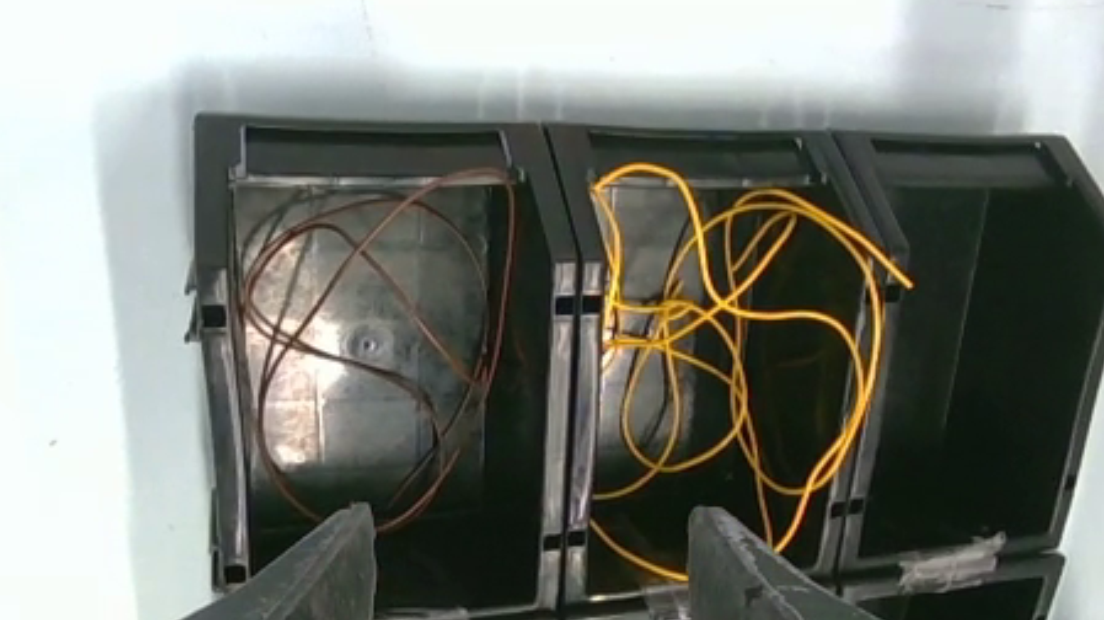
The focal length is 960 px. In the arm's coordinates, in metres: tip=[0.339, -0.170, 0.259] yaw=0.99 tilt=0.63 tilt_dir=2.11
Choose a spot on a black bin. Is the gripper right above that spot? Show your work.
Black bin: at (352, 424)
Going straight down, the gripper lands at: (345, 259)
Offset right in the picture ≈ -0.001 m
Offset up in the picture ≈ -0.069 m
Picture right, in the arm's axes = (cos(yaw), sin(yaw)) = (cos(0.99), sin(0.99)) = (0.549, 0.836)
Picture up, in the arm's axes = (-sin(yaw), cos(yaw)) = (-0.836, 0.549)
Move = offset right * picture right + offset up * picture up = -0.001 * (0.549, 0.836) + (-0.069) * (-0.836, 0.549) = (0.057, -0.039) m
Target = tip + move = (0.339, -0.170) + (0.057, -0.039) = (0.396, -0.209) m
Distance to move = sqrt(0.057^2 + (-0.039)^2) = 0.069 m
Lined up (within 0.02 m)? 0.069 >= 0.02, so no
